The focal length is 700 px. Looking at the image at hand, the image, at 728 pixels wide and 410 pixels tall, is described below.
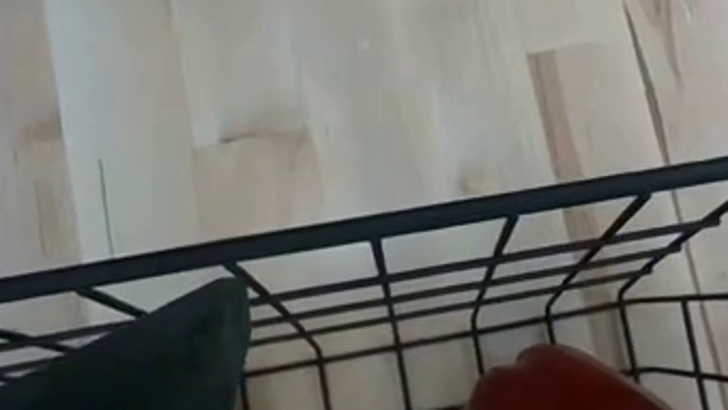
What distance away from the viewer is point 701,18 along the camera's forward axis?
0.266m

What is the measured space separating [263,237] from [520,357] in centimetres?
11.9

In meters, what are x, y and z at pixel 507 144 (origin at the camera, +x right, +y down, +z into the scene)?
(0.055, -0.023, 0.264)

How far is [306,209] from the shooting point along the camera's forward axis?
0.265 meters

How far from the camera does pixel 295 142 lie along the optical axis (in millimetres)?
268

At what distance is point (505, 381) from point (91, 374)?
0.155m

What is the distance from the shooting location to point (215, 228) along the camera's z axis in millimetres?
266

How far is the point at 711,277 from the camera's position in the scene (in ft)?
0.832

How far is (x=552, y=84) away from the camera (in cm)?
26.6

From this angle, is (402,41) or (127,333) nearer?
(127,333)

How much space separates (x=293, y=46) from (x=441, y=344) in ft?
0.413

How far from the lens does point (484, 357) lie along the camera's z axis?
0.254 metres

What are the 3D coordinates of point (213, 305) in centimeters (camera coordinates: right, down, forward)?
(-2.0, 1.4, 9.8)

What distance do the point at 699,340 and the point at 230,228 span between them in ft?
0.591

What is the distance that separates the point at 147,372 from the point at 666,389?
0.222 metres

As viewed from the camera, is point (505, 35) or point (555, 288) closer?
point (555, 288)

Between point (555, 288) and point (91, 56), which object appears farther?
point (91, 56)

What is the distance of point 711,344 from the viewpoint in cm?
25.1

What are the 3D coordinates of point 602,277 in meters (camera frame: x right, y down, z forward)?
(0.085, 0.026, 0.243)

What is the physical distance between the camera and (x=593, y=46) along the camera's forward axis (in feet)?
0.877

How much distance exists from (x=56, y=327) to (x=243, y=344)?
181mm

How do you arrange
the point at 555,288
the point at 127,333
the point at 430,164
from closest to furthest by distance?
the point at 127,333 → the point at 555,288 → the point at 430,164

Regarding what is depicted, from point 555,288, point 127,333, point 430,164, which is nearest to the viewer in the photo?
point 127,333
